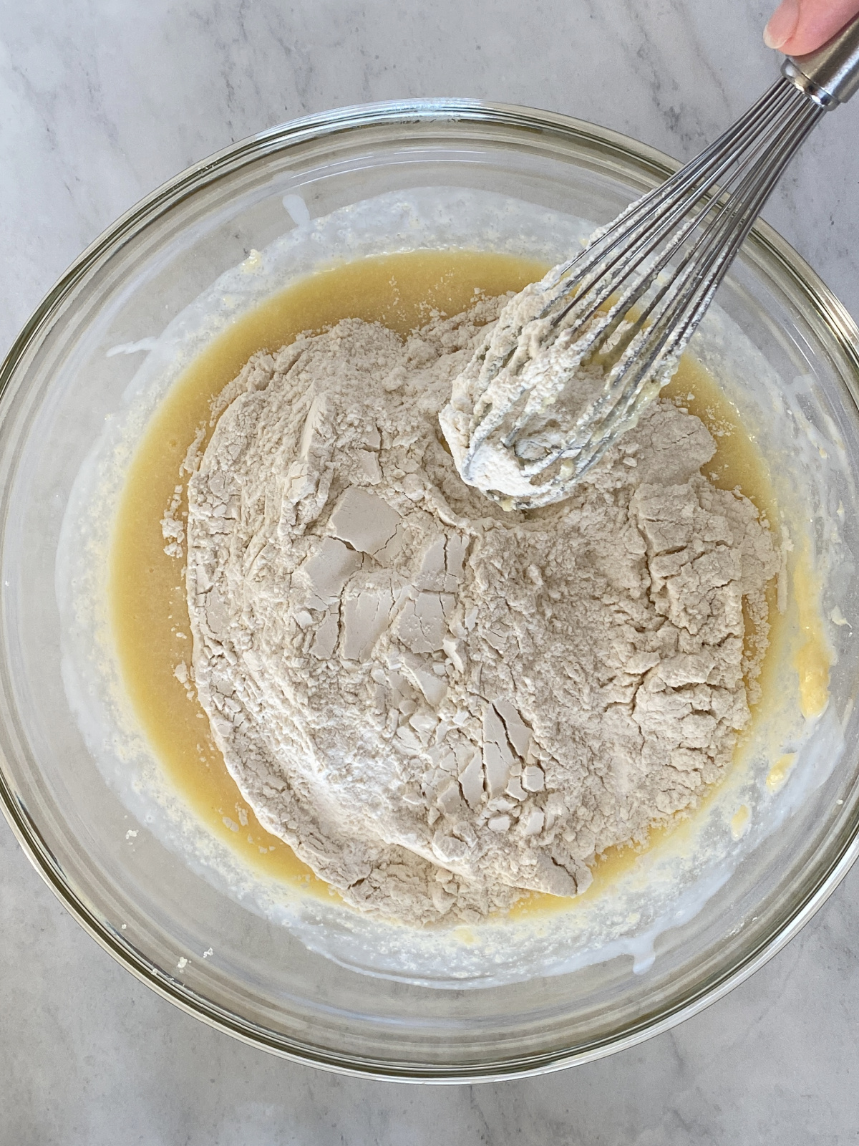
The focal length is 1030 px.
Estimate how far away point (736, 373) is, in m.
0.325
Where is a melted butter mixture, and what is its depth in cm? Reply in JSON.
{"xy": [162, 572], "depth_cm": 32.9}
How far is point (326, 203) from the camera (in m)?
0.322
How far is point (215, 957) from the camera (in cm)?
32.5
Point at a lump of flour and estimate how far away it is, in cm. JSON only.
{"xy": [457, 630], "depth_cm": 28.5}
